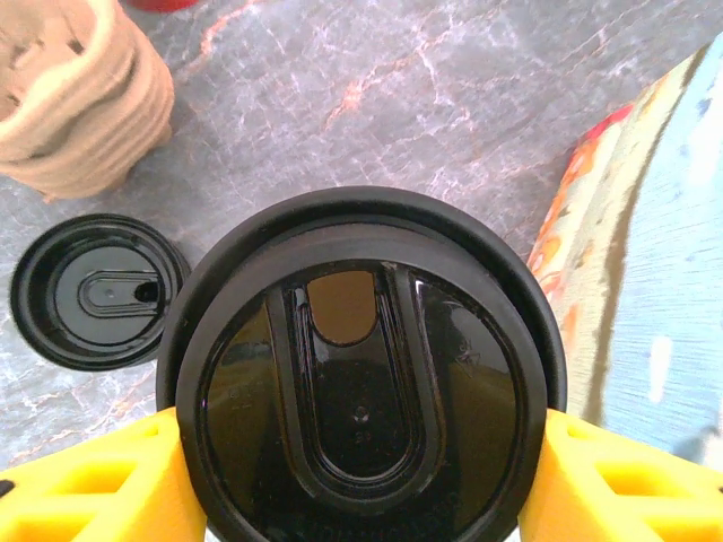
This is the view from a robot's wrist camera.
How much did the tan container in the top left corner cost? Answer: The photo can't tell me that.
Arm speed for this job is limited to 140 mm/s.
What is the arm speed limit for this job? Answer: 140 mm/s
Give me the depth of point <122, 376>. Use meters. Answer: about 0.301 meters
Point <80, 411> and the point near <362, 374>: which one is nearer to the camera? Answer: the point near <362, 374>
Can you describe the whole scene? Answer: A large round black lid is held between yellow gripper fingers above a grey marbled surface. A smaller black lid and a tan, rope-like container sit on the left. On the right there are patterned fabric-like items, including a light blue one.
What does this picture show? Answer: It shows a yellow gripper with a shiny black lid close to the camera, over a grey marbled surface with a few other items around it.
